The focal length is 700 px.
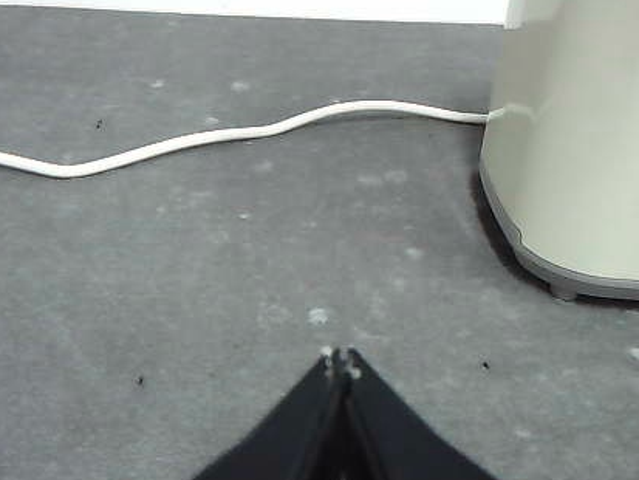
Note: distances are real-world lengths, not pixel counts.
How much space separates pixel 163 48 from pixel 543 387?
469 millimetres

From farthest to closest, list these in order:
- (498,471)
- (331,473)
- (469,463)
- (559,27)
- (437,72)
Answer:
(437,72) > (559,27) > (498,471) > (331,473) > (469,463)

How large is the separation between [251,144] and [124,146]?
0.272 ft

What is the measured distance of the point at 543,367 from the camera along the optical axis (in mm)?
307

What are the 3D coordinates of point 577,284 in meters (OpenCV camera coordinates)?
(0.123, 0.021, 0.332)

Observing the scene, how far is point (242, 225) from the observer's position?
0.393 meters

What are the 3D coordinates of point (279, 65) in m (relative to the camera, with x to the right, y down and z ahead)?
(-0.035, -0.151, 0.608)

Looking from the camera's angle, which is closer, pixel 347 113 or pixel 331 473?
pixel 331 473

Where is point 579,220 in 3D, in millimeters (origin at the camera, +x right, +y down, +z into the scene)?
(117, -9, 314)

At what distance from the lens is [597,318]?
1.105 ft

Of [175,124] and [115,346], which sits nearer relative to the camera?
[115,346]

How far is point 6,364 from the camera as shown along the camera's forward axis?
0.299 m

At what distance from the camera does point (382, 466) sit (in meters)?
0.088

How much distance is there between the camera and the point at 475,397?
11.46 inches

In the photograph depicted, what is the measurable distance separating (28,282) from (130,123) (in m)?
0.186

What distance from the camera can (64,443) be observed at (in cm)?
26.6

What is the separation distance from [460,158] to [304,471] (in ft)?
1.328

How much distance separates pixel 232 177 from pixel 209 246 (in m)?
0.078

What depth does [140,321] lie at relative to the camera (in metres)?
0.324

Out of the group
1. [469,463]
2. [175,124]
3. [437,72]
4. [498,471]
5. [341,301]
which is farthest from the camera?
[437,72]

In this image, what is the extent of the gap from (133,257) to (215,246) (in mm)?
42

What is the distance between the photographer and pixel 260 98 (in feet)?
1.792
